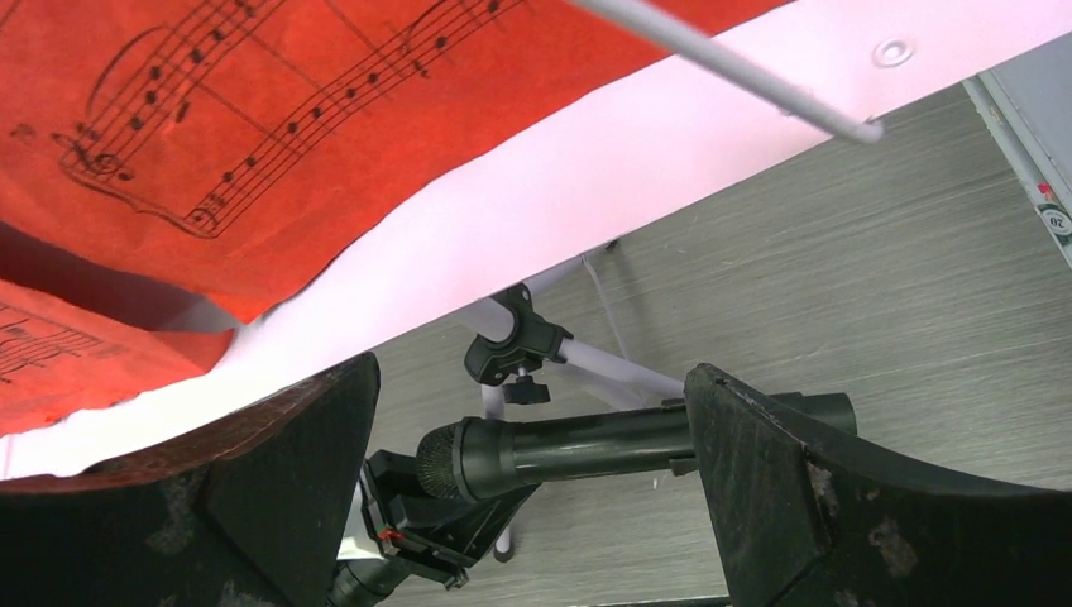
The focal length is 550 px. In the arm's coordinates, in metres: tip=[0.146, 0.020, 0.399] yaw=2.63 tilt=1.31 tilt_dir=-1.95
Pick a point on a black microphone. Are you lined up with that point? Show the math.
Black microphone: pixel (486, 458)
Spot straight below the gripper: (744, 481)
Offset right in the picture ≈ -0.098 m
Offset up in the picture ≈ -0.003 m
Picture right, in the arm's axes = (cos(yaw), sin(yaw)) = (cos(2.63), sin(2.63)) = (-0.872, 0.490)
Picture up, in the arm's axes = (-sin(yaw), cos(yaw)) = (-0.490, -0.872)
Move = offset right × picture right + offset up × picture up = -0.098 × (-0.872, 0.490) + (-0.003) × (-0.490, -0.872) = (0.087, -0.045) m
Goal = tip + move = (0.146, 0.020) + (0.087, -0.045) = (0.233, -0.025) m
Distance to move = √(0.087² + (-0.045)²) = 0.098 m
Lined up (within 0.02 m)? 0.098 ≥ 0.02, so no
